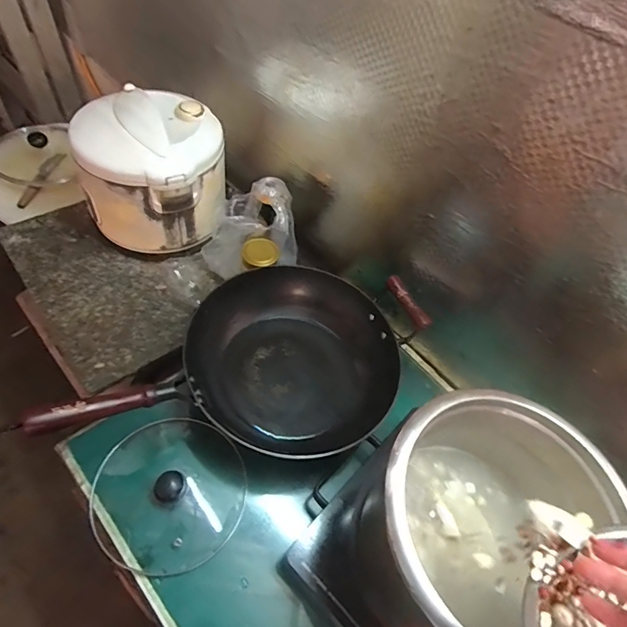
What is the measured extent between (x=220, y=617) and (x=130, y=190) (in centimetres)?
67.5

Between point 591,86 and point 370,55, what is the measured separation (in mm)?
314

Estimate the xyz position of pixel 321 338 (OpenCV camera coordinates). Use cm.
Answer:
(1.5, 4.6, 79.4)

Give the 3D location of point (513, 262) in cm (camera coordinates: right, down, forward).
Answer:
(33.4, -8.5, 73.1)

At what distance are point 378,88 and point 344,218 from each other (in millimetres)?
332

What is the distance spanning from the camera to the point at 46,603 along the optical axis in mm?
1266

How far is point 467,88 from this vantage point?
22.11 inches

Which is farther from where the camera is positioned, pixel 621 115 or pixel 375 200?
pixel 375 200

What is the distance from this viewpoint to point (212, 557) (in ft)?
2.005

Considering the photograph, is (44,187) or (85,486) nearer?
(85,486)

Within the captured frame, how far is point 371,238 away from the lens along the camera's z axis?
0.961 meters

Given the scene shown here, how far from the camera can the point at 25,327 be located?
1.612 metres

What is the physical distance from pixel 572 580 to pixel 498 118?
51.0cm

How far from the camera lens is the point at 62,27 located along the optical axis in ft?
4.651

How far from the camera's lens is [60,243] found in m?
0.919

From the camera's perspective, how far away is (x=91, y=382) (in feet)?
2.448

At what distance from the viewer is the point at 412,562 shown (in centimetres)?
39.4

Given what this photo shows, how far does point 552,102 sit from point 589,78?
1.73 inches

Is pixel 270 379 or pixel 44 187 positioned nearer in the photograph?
pixel 270 379

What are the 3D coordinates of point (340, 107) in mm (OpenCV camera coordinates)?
(45, -343, 730)

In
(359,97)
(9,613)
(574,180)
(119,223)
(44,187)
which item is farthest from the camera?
(9,613)

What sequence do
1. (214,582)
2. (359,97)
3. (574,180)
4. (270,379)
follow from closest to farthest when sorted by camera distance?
(574,180), (214,582), (359,97), (270,379)

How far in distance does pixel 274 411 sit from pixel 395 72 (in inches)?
22.19
